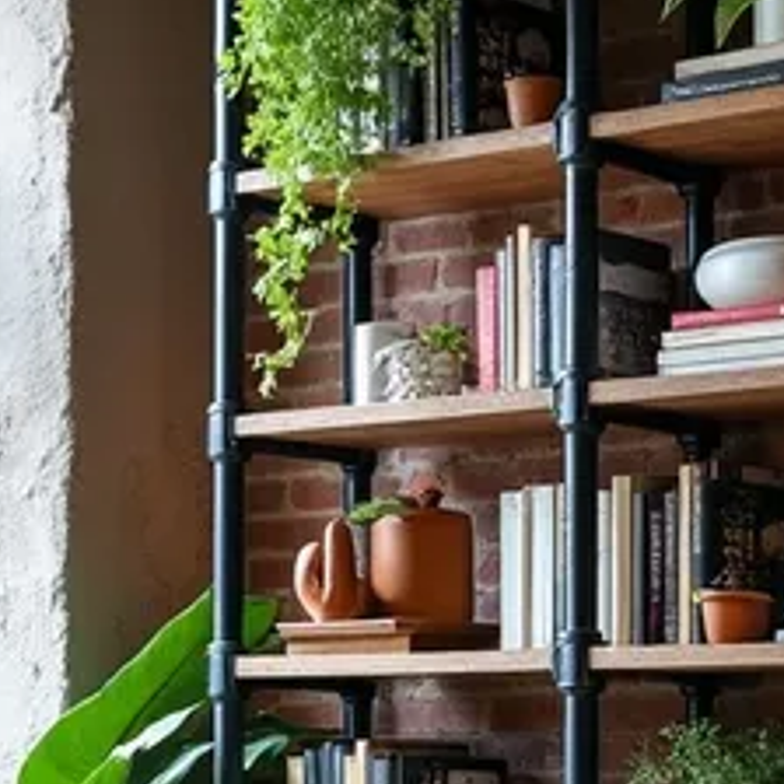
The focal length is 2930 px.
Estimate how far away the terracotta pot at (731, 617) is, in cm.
409.4
